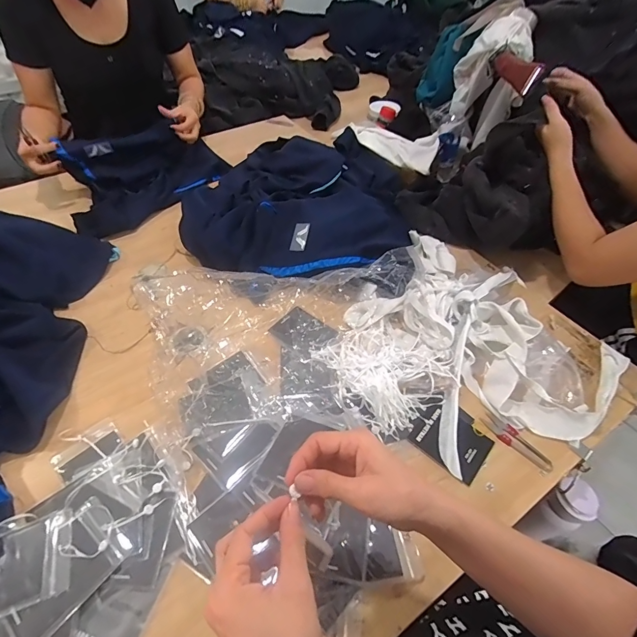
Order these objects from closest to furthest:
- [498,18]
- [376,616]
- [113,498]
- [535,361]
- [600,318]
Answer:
[376,616] → [113,498] → [535,361] → [600,318] → [498,18]

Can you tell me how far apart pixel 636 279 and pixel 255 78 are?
119.7 centimetres

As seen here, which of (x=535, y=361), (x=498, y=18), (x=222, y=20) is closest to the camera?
(x=535, y=361)

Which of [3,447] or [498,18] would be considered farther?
[498,18]

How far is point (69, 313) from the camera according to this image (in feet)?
2.192

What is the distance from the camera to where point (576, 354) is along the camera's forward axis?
0.620 m

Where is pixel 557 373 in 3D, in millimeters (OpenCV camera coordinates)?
(365, 84, 568)

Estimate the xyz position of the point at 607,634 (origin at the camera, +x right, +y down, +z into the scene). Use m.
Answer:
(0.213, 0.233, 0.273)

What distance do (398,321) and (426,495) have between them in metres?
0.389

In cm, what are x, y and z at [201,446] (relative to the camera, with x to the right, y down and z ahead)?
(-16.4, 17.9, 52.0)

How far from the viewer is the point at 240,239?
2.306 ft

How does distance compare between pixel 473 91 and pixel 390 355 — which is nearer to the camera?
pixel 390 355

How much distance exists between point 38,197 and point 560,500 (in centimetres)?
123.6

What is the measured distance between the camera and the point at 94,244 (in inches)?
29.19

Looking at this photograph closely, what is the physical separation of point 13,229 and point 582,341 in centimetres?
105.6

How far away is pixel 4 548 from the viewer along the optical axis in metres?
0.436

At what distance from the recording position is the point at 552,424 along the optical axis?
1.739ft

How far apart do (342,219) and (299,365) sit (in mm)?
297

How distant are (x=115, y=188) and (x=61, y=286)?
285 mm

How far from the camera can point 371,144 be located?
90.5 centimetres

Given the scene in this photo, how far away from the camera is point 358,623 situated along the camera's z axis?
406 mm

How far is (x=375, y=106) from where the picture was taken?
1.013 meters

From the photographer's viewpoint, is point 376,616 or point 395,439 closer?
point 376,616
